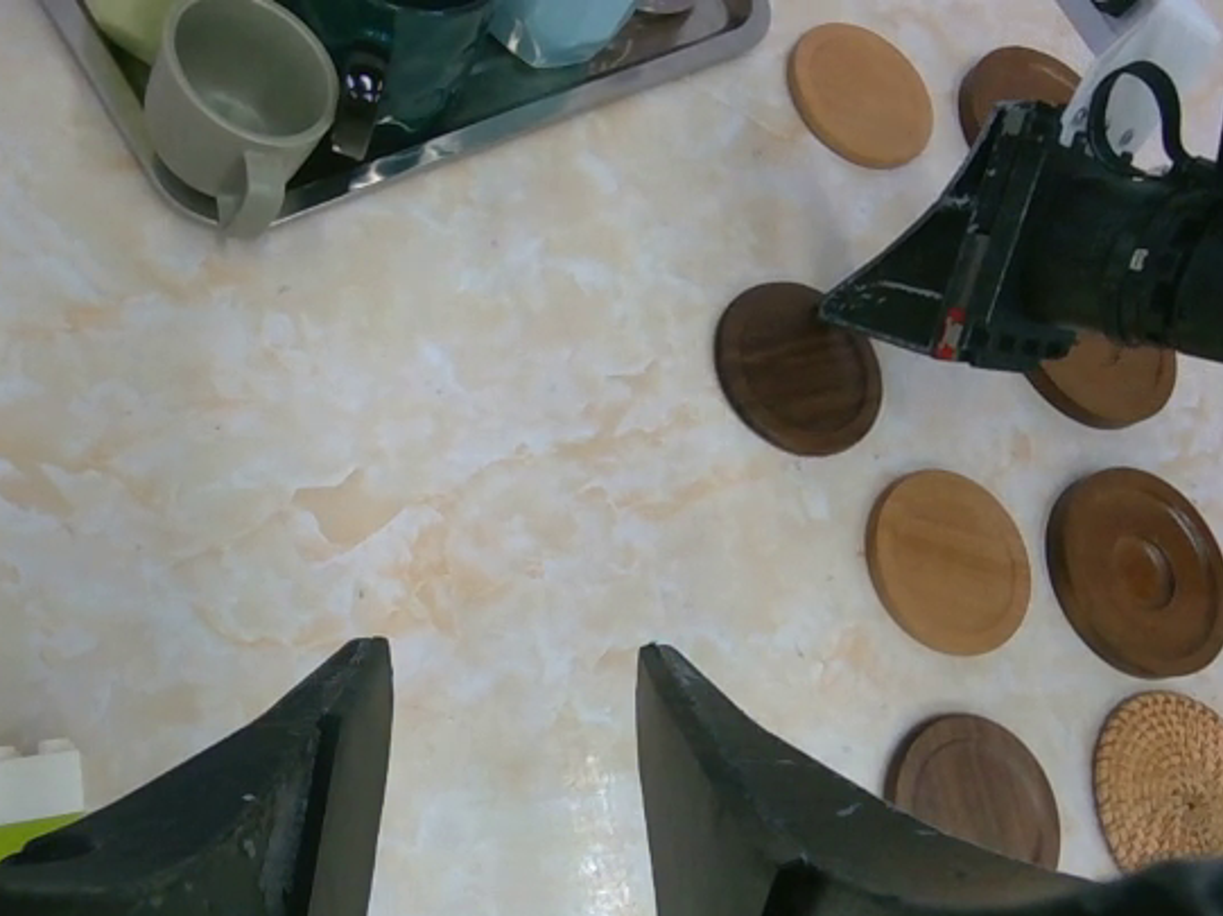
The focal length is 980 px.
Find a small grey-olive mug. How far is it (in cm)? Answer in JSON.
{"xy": [240, 91], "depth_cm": 38.3}
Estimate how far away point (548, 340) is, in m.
0.43
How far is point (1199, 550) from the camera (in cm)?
50.6
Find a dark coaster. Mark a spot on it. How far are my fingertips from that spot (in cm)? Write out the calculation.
Where the fingertips would meet: at (506, 670), depth ≈ 14.9 cm
Dark coaster: at (799, 374), depth ≈ 46.6 cm
Ahead = object depth − fingertip depth = 46.6 − 14.9 = 31.7 cm
Right of the fingertips ≈ 14.0 cm
Down from the fingertips ≈ -10.0 cm
Straight-line distance = √(ahead² + right² + down²) = √(31.7² + 14.0² + (-10.0)²) = 36.1 cm
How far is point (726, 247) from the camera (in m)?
0.48
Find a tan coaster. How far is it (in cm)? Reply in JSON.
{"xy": [1185, 808], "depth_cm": 46.1}
